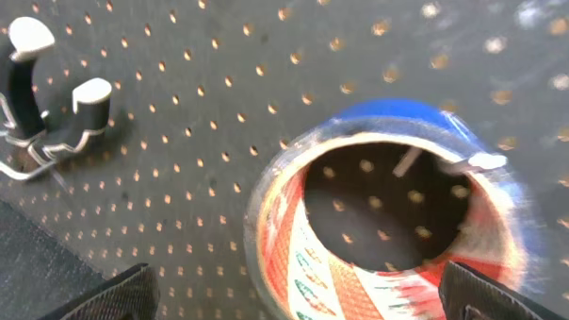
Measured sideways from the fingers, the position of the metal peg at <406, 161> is 4.6 centimeters to the right.
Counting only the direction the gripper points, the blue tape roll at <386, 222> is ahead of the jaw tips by 4.9 centimeters.
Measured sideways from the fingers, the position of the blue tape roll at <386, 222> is 4.1 centimeters to the right.
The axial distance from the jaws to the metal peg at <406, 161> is 5.1 centimeters.
